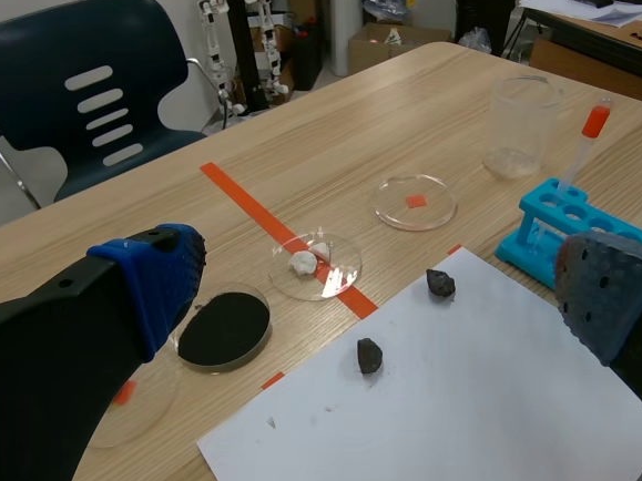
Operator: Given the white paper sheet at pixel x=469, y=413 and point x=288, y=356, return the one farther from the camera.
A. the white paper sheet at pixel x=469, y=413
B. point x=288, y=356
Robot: B
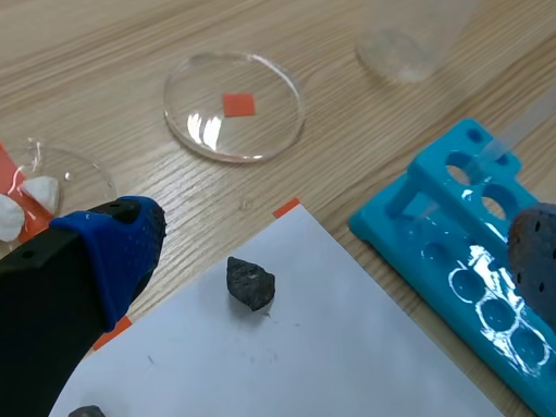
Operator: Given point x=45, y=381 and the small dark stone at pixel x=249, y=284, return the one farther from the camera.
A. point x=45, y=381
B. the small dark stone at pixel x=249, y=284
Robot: B
